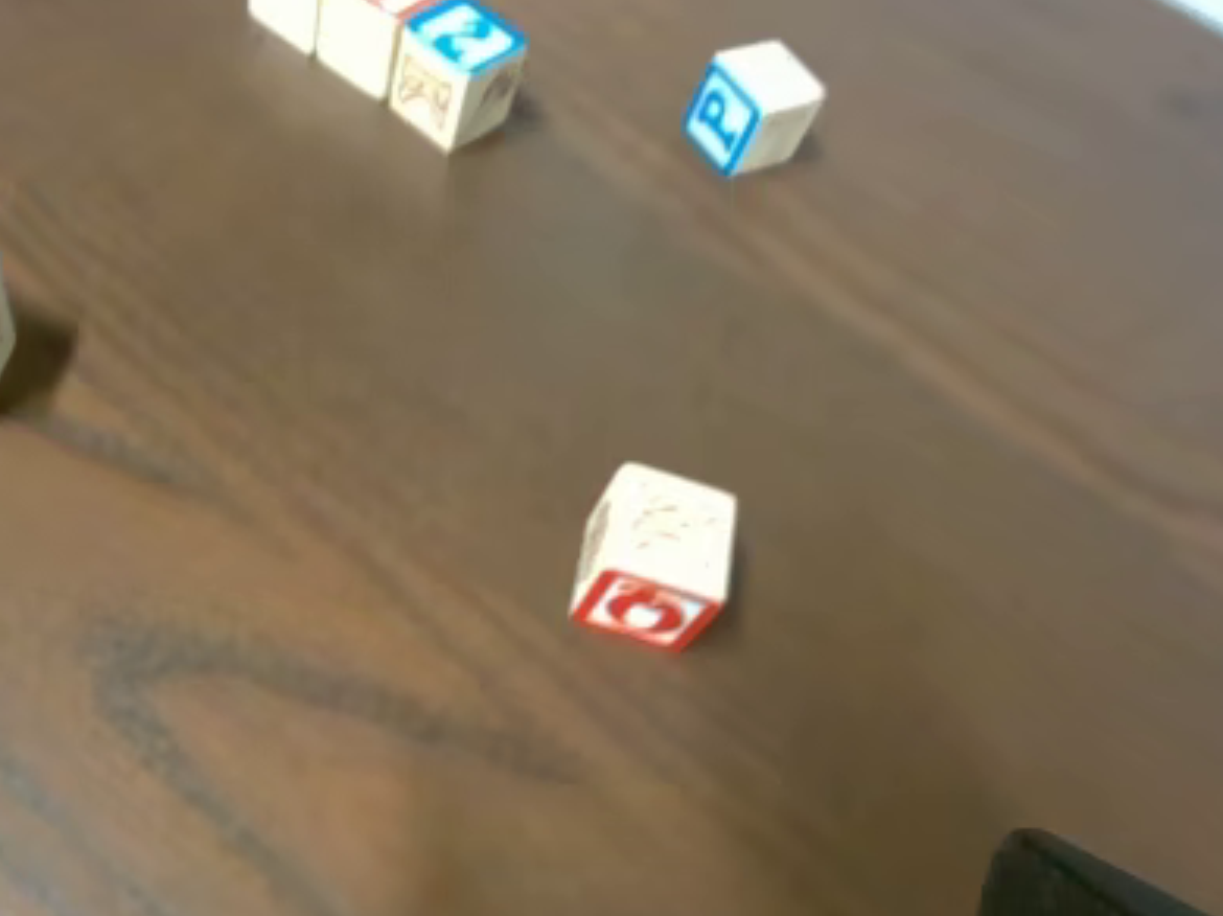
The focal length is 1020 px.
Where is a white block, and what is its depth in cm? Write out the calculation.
Position in the image: (462, 48)
Edges: (402, 37), (509, 108)
Size in the image = √((509 − 402)² + (108 − 37)²) = 128 px
Physical size ≈ 4.1 cm
Depth = focal length × physical size / size in the image = 1020 × 4.1 / 128 = 32.7 cm
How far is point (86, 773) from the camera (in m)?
0.216
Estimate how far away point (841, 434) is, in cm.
30.6
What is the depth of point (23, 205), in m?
0.287
